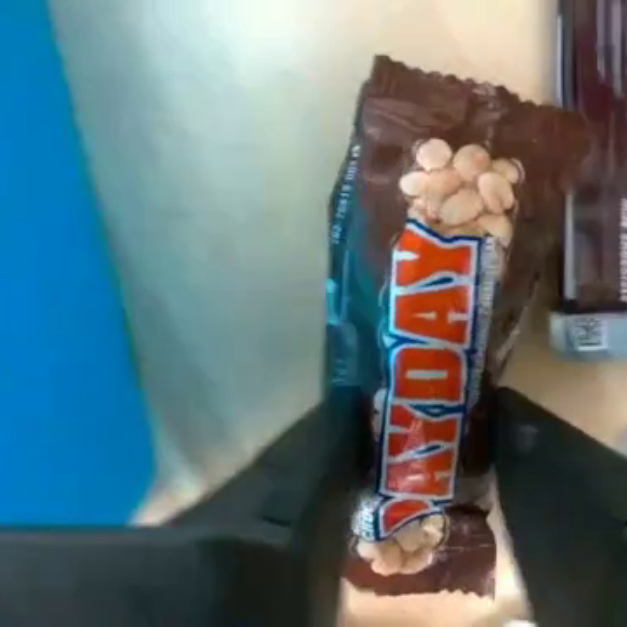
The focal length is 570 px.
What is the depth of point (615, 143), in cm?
9.8
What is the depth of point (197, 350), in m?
0.119
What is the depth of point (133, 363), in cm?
12.0
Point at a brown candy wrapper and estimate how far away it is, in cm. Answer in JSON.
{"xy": [465, 155], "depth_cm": 8.2}
